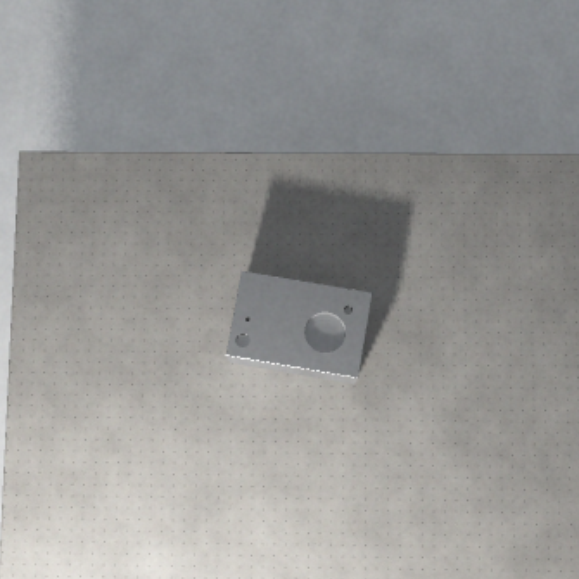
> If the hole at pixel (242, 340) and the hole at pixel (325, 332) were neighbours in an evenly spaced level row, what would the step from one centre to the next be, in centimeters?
9.0 cm
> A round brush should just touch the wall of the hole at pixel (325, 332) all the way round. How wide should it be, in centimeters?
4.5 cm
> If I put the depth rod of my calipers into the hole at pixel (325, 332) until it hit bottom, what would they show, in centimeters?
1.2 cm
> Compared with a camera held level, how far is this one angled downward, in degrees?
78°
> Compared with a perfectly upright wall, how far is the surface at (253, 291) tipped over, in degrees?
90°
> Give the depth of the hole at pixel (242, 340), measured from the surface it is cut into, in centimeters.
1.0 cm
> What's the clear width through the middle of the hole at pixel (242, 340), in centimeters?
1.5 cm
